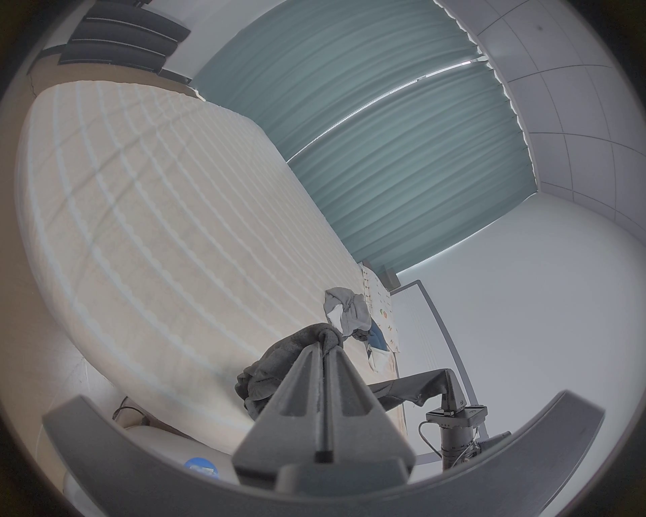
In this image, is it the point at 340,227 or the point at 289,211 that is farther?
the point at 340,227

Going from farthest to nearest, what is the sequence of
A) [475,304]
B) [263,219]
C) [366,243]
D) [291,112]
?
[366,243]
[291,112]
[475,304]
[263,219]

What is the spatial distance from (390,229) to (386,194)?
37.9cm

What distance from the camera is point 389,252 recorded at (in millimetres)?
1900

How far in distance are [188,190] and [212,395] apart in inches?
18.23

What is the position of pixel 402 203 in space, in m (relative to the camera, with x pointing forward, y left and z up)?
(1.613, -0.808, 0.556)

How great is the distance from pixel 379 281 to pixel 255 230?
1.264 meters

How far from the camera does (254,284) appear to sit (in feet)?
1.434

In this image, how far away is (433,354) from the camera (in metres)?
0.973

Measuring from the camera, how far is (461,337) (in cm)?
93.6

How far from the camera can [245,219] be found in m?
0.525

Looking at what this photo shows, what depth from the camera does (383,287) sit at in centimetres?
157.7

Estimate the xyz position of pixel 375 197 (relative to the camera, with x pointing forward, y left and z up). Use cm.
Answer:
(162.6, -52.1, 60.6)

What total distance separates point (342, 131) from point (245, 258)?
1.536 m

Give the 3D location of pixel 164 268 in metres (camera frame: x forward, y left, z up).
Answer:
(0.250, 0.289, -0.018)

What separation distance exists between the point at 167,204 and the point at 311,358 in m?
0.438

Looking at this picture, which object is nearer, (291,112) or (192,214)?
(192,214)

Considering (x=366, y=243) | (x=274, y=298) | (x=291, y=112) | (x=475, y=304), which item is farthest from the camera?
(x=366, y=243)

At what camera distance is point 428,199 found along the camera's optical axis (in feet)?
5.085

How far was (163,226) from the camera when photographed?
274mm

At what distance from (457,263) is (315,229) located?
1.473 metres

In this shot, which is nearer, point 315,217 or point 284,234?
point 284,234

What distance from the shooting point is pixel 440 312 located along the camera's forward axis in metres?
1.203
